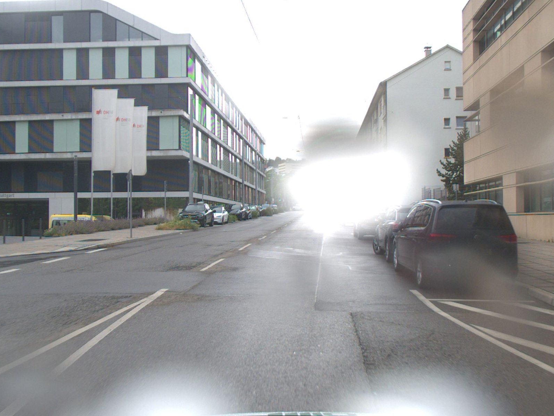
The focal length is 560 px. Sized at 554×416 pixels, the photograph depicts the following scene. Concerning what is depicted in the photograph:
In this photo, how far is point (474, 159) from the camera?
3117 cm

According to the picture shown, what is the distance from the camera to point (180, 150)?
52501mm

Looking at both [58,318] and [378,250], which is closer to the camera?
[58,318]

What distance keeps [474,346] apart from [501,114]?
80.1ft

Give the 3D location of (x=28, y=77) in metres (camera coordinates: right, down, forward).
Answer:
(-25.39, -12.65, 57.32)

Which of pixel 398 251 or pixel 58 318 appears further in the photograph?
pixel 398 251

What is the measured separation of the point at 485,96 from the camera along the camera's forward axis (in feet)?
95.6

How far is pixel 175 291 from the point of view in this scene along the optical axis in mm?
10278

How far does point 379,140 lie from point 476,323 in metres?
55.1

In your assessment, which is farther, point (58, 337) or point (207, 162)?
point (207, 162)

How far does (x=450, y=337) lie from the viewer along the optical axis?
21.9 feet

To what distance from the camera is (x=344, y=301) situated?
361 inches

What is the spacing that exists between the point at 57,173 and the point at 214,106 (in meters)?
20.3

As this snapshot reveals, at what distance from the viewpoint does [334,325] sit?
729cm

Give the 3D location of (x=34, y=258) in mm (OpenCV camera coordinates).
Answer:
(-7794, 1532, 18086)

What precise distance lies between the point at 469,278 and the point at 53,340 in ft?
23.4

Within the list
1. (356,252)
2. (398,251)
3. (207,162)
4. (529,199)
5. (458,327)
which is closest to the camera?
(458,327)

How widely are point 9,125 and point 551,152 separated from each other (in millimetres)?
51256

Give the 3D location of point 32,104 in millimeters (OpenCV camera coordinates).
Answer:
(-24884, -10056, 57189)

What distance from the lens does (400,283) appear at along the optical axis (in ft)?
36.7

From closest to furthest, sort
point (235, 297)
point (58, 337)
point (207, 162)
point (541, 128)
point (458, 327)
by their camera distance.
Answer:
point (58, 337) → point (458, 327) → point (235, 297) → point (541, 128) → point (207, 162)

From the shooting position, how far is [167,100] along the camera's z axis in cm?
5599

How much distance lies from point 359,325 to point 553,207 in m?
17.7
